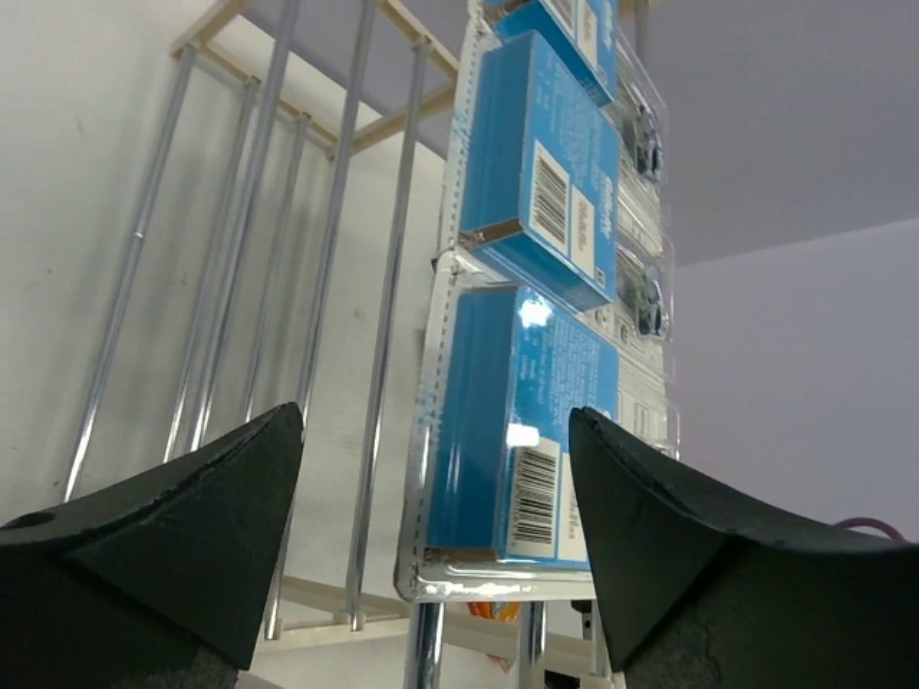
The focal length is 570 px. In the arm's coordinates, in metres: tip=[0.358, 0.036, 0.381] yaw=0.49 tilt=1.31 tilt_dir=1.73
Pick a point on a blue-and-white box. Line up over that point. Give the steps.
Blue-and-white box: at (579, 27)
Where the gripper would land: (37, 462)
Gap right in the picture ≈ 0.067 m
Gap up in the picture ≈ 0.170 m
Picture right, in the arm's axes = (cos(yaw), sin(yaw)) = (cos(0.49), sin(0.49)) = (0.882, 0.471)
Picture up, in the arm's axes = (-sin(yaw), cos(yaw)) = (-0.471, 0.882)
Move = gap right × picture right + gap up × picture up = 0.067 × (0.882, 0.471) + 0.170 × (-0.471, 0.882) = (-0.021, 0.181) m
New position = tip + move = (0.358, 0.036) + (-0.021, 0.181) = (0.337, 0.217) m
Length of the move = √((-0.021)² + 0.181²) = 0.182 m
Lined up already (within 0.02 m)? 0.182 ≥ 0.02, so no
